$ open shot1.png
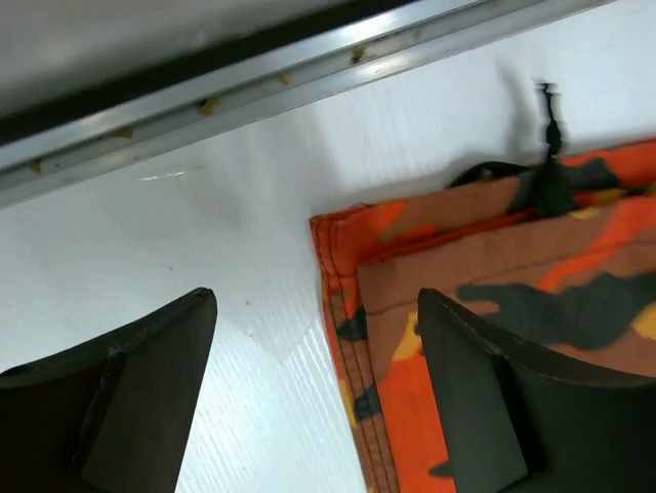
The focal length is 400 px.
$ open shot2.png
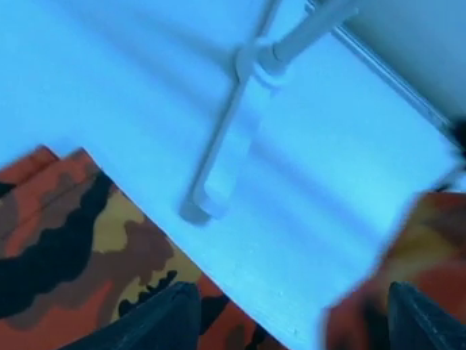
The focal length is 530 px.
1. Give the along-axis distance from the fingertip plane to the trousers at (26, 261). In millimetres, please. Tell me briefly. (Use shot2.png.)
The approach depth from the fingertips to the trousers at (26, 261) is about 149mm.
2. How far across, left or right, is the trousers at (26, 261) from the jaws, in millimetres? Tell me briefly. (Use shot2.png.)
In the left-right direction, the trousers at (26, 261) is displaced from the claw by 206mm left.
